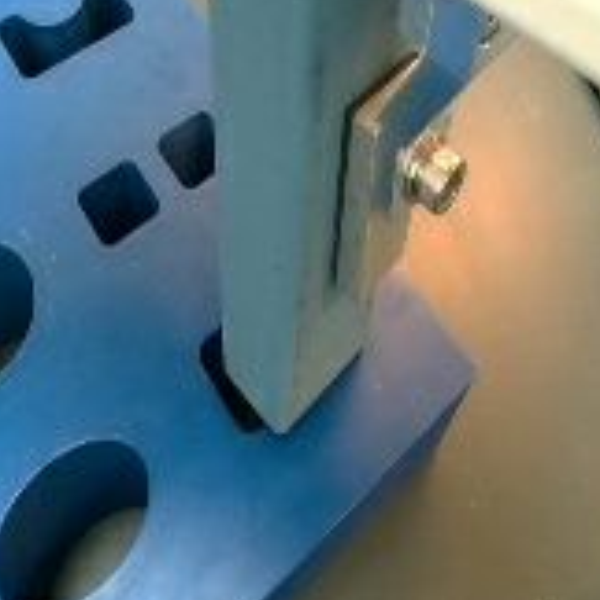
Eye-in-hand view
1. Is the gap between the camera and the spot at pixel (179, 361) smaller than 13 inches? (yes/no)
Yes.
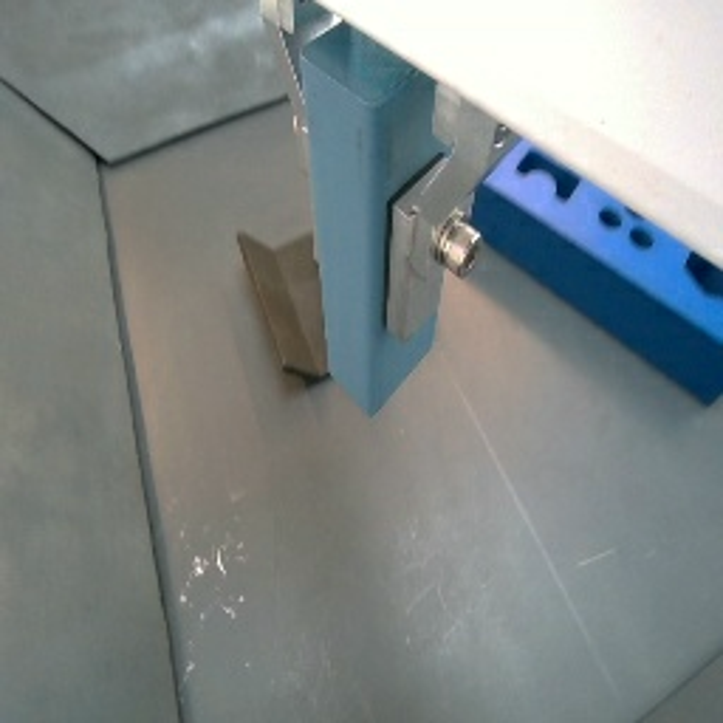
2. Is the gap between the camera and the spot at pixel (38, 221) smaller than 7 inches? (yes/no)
No.
